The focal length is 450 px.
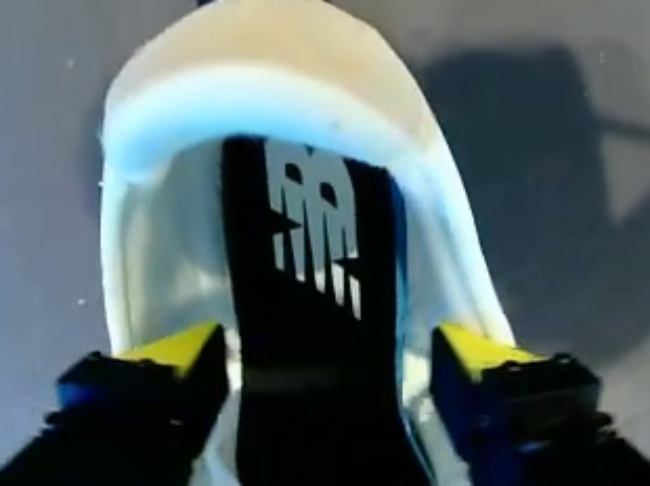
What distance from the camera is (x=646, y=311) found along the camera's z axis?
0.195 meters

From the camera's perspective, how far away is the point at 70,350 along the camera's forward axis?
0.647 ft

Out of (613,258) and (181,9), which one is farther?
(613,258)

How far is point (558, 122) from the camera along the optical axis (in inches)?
6.57

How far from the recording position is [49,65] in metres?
0.158

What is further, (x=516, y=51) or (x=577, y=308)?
(x=577, y=308)

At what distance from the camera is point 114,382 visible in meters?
0.077

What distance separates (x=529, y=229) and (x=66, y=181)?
8.09 inches

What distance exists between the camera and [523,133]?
0.552ft

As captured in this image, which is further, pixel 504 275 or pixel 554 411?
pixel 504 275

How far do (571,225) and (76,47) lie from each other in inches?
9.21

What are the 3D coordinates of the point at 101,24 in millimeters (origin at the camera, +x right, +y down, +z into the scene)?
(-96, -88, 153)

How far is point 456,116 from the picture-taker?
0.166 m

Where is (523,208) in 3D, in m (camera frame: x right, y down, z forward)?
(0.085, -0.012, 0.177)

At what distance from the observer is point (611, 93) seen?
0.163 m

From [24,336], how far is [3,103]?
121mm

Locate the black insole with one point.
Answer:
(317, 275)

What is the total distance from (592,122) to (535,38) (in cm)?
4.6
